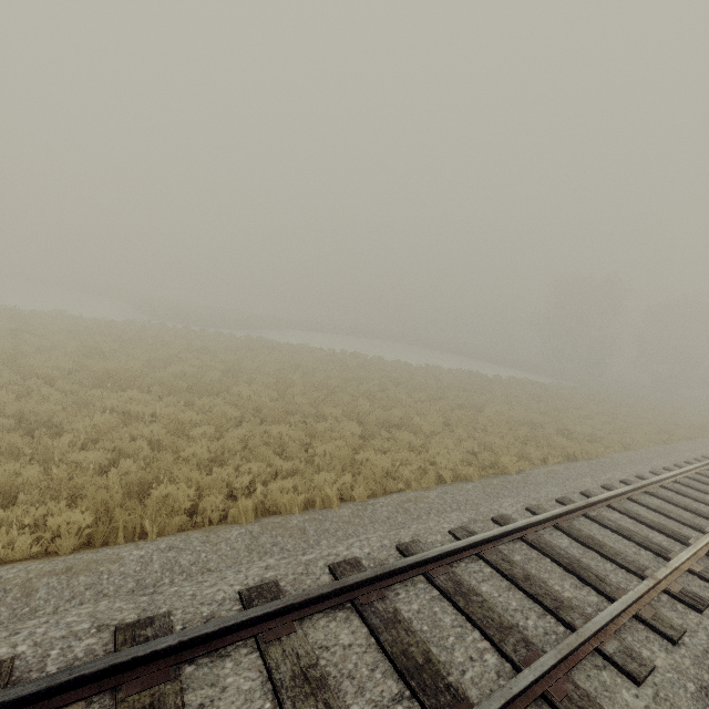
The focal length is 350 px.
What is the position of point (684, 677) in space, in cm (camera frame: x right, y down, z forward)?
(345, 338, 371)

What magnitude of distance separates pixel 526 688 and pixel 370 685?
1349 millimetres

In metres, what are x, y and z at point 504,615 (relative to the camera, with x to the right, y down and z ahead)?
(1.70, 2.96, 4.02)

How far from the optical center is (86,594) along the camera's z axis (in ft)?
11.8

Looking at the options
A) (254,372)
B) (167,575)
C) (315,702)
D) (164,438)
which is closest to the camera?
(315,702)

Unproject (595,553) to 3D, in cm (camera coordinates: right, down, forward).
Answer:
(386, 319, 568)

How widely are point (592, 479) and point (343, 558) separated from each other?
25.8 feet

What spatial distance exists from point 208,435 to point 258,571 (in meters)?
4.76

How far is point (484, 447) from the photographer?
10711 millimetres

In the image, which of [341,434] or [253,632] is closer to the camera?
[253,632]

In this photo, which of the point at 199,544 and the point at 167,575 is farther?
the point at 199,544

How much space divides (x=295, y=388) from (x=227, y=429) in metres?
4.02

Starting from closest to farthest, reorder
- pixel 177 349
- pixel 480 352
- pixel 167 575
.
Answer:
1. pixel 167 575
2. pixel 177 349
3. pixel 480 352

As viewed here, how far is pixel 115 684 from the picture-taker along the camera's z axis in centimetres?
267

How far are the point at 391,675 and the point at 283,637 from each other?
3.39 feet

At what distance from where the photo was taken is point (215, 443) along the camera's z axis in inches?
300

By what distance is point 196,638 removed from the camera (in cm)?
298

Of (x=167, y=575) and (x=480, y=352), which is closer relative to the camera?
(x=167, y=575)

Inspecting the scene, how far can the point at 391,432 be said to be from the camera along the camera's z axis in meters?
11.6

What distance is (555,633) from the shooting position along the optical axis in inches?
156
